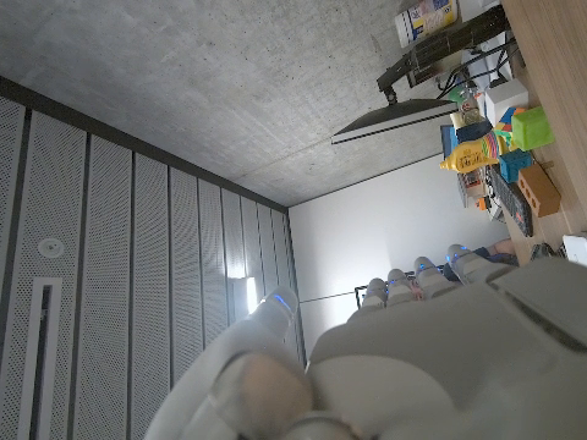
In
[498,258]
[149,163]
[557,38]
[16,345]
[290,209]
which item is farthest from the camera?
[290,209]

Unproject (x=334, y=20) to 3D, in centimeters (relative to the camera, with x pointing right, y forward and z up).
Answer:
(16.6, 107.1, 70.9)

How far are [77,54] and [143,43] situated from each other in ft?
0.81

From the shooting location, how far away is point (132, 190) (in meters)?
1.51

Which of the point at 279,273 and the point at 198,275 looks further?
the point at 279,273

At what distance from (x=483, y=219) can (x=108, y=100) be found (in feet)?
7.71

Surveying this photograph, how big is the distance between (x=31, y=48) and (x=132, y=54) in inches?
12.30

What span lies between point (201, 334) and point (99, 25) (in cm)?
134.1

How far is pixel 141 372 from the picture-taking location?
1302mm

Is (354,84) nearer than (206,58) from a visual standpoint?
No

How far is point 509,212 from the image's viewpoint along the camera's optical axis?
0.81 m

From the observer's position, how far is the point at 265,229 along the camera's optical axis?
2.38 m

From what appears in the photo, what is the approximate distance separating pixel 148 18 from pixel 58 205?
30.14 inches

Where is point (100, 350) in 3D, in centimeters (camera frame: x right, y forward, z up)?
(-78.3, 120.5, -49.8)

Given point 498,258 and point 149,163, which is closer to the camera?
point 498,258

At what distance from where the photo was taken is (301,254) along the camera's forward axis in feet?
8.47

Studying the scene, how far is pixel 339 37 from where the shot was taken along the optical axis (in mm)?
1139

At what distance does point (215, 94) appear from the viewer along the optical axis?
1.37 metres

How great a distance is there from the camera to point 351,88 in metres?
1.40

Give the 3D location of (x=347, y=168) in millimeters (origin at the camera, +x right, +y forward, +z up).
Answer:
(453, 2180, 385)

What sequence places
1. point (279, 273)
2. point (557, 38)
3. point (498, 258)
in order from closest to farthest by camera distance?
point (557, 38)
point (498, 258)
point (279, 273)

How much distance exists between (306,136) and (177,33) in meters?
0.83

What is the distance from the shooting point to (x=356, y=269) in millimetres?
2267
